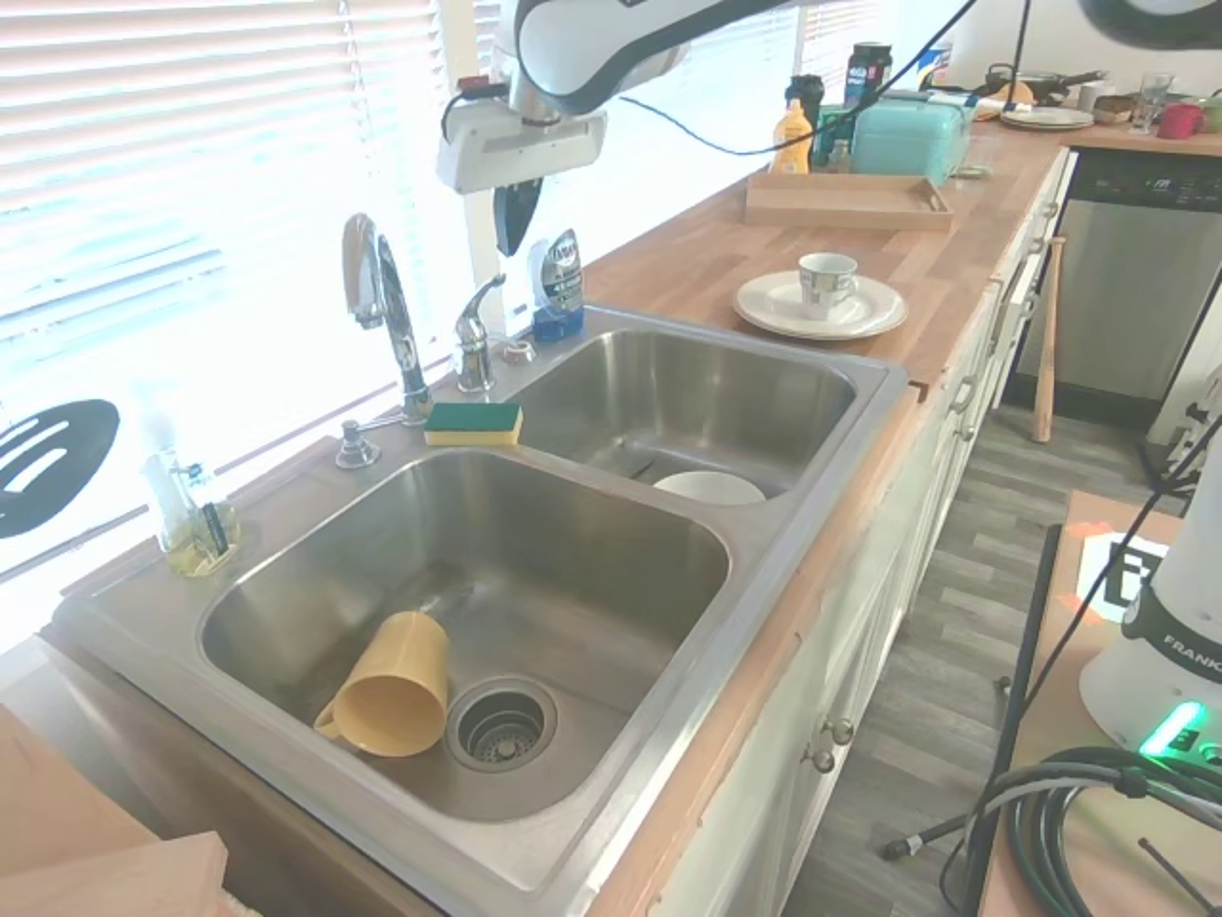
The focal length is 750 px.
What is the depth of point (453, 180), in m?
0.72
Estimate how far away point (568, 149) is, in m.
0.80
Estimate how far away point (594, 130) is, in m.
0.81
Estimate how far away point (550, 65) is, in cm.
57.3
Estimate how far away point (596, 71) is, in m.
0.57
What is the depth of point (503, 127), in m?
0.72
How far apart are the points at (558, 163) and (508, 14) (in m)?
0.16
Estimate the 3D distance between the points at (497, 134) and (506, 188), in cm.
6.8
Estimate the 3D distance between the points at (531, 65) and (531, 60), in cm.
0.4
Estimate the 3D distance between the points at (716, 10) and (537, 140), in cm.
28.7
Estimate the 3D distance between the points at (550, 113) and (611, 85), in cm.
15.6
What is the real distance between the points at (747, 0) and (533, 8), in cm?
16.0
